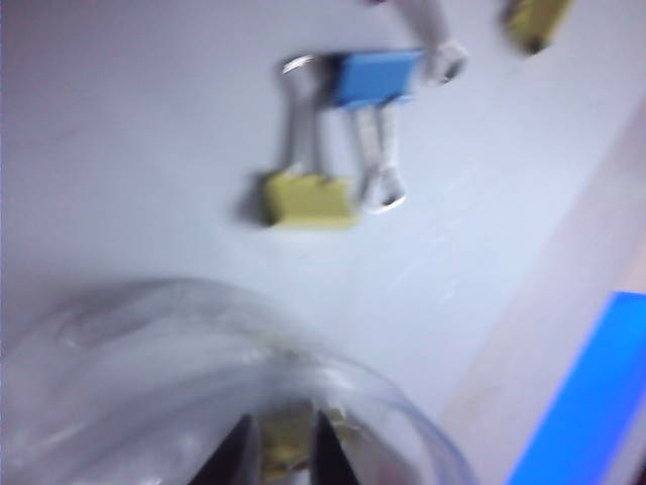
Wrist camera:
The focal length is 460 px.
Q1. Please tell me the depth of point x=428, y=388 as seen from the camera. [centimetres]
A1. 17.8 centimetres

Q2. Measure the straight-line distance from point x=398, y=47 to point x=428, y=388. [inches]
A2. 4.9 inches

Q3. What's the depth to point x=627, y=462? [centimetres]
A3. 36.9 centimetres

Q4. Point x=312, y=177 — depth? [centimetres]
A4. 13.7 centimetres

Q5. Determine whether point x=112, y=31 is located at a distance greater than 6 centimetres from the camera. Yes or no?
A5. Yes

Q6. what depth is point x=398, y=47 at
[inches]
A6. 5.8 inches

